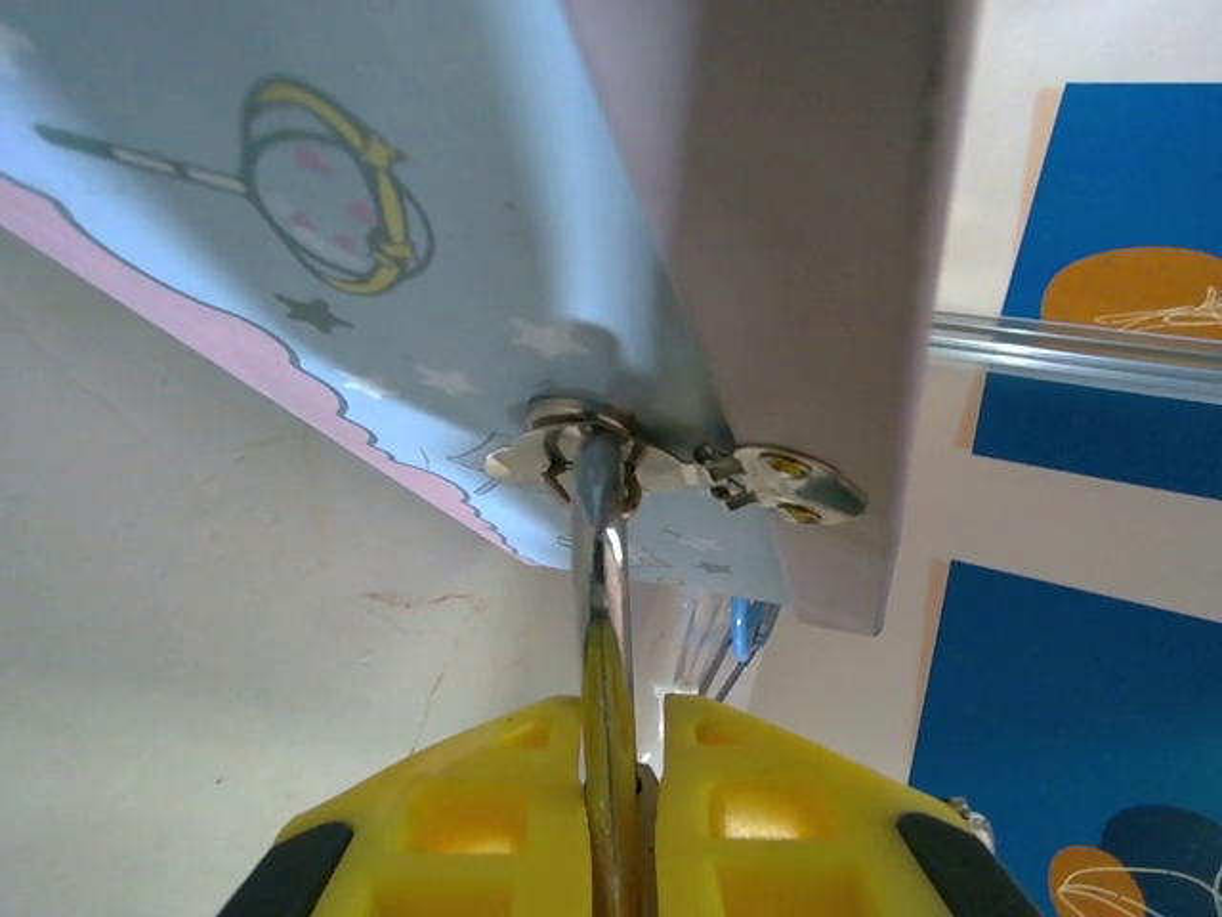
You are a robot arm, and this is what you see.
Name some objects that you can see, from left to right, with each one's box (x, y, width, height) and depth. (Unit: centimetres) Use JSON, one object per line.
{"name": "blue orange picture", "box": [911, 564, 311, 353], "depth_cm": 58.1}
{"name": "clear plastic rod", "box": [930, 311, 292, 92], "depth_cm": 70.0}
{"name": "blue orange picture", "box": [974, 84, 248, 415], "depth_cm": 61.5}

